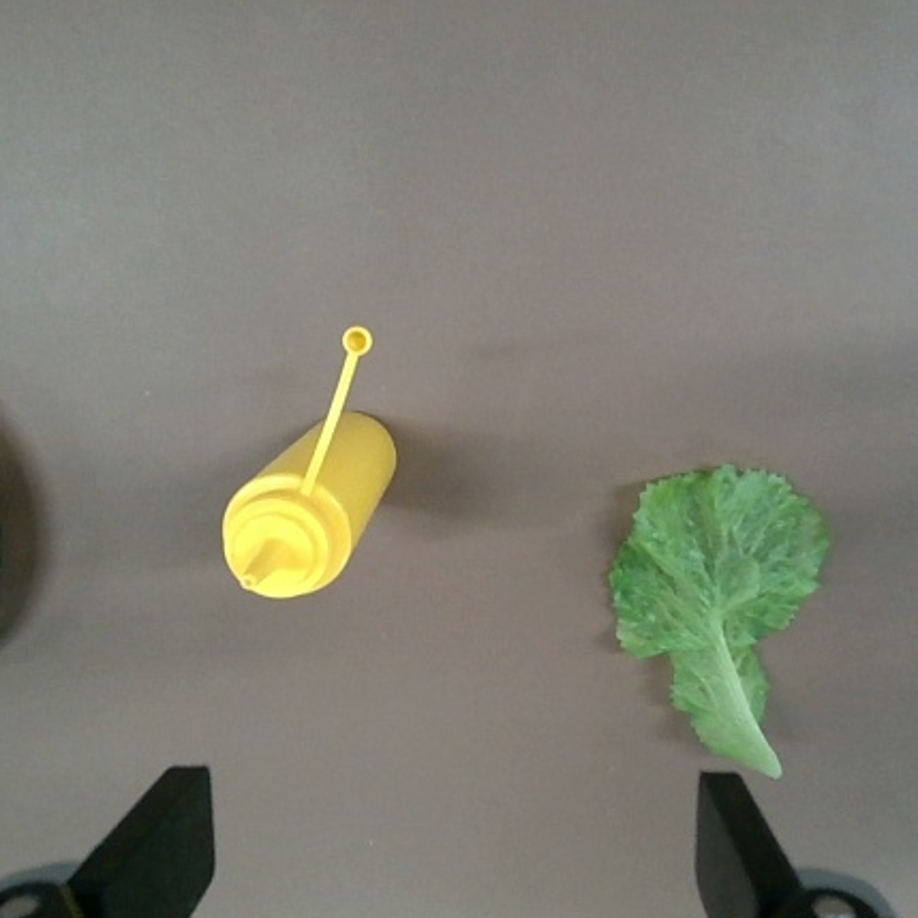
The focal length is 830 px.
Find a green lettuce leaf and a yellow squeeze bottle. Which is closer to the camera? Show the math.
Green lettuce leaf: at (722, 551), depth: about 43.8 cm
Yellow squeeze bottle: at (294, 523), depth: about 29.2 cm
Comparison: 29.2 < 43.8
Closer: yellow squeeze bottle
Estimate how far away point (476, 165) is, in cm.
40.3
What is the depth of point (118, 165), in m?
0.399
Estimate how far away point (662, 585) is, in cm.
45.1
